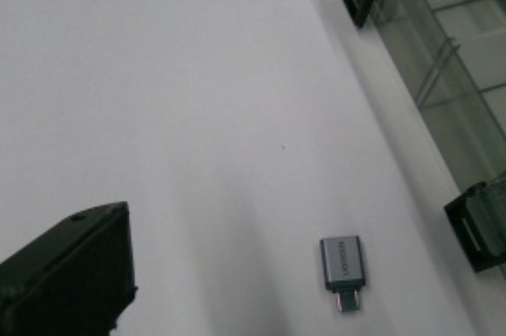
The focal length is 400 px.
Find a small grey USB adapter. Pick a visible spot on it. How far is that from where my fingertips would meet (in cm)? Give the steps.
Where the fingertips would meet: pixel (319, 207), depth ~ 11.2 cm
Small grey USB adapter: pixel (340, 248), depth ~ 14.7 cm
Ahead = object depth - fingertip depth = 14.7 - 11.2 = 3.5 cm
Right of the fingertips ~ 1.1 cm
Down from the fingertips ~ 1.7 cm
Straight-line distance = sqrt(ahead**2 + right**2 + down**2) = sqrt(3.5**2 + 1.1**2 + 1.7**2) = 4.0 cm
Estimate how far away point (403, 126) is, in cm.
17.3
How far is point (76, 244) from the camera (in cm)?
6.9
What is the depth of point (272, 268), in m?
0.151
